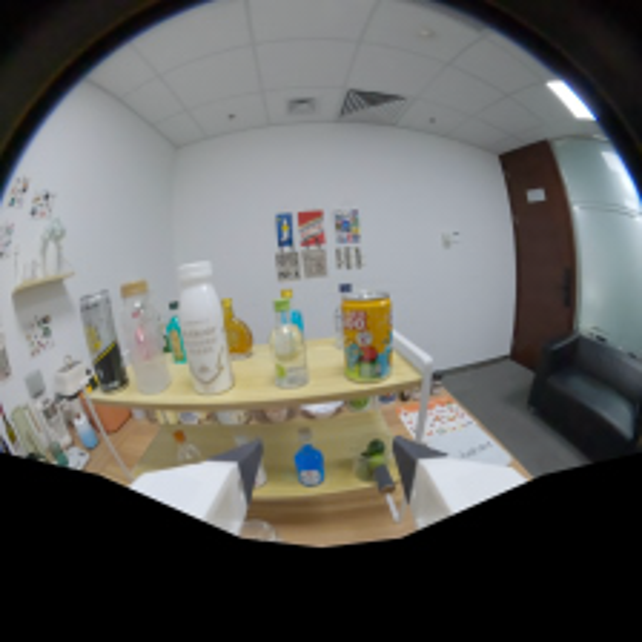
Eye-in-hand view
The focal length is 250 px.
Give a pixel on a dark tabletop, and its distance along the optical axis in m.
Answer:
Not in this picture
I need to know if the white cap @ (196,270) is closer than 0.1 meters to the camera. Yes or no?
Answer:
No
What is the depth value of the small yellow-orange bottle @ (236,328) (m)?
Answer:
0.365 meters
